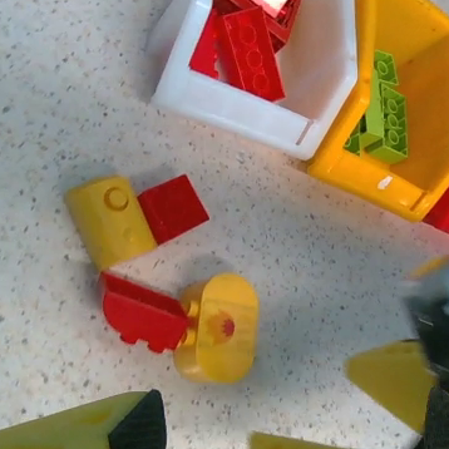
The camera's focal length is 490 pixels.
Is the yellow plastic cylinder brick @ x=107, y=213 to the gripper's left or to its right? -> left
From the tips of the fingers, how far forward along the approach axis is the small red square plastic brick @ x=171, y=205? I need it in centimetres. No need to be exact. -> 20
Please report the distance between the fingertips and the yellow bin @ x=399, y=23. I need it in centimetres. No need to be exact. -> 41
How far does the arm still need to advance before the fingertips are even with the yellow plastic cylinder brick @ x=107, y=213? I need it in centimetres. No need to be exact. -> 17
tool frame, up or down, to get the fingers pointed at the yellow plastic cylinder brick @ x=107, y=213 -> down
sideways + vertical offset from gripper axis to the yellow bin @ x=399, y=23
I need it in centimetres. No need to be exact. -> right: 9 / up: 5
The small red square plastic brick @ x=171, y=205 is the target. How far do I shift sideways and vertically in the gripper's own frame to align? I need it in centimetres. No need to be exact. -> left: 7 / down: 4
